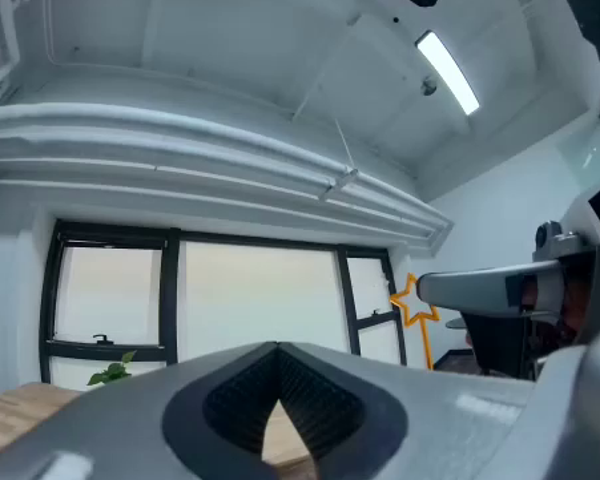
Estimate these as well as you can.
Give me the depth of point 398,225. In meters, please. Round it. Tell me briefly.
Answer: Roughly 2.6 metres.
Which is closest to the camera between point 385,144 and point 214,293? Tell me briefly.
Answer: Pretty sure it's point 214,293.
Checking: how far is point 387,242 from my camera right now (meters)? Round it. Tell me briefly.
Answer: It's about 2.5 metres away.
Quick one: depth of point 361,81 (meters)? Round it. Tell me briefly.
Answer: It's roughly 1.8 metres from the lens.
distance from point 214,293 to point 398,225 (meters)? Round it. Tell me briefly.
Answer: The distance is about 2.4 metres.
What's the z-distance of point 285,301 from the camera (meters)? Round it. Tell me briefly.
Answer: Maybe 1.7 metres.
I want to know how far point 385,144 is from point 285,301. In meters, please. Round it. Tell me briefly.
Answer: Around 2.7 metres.
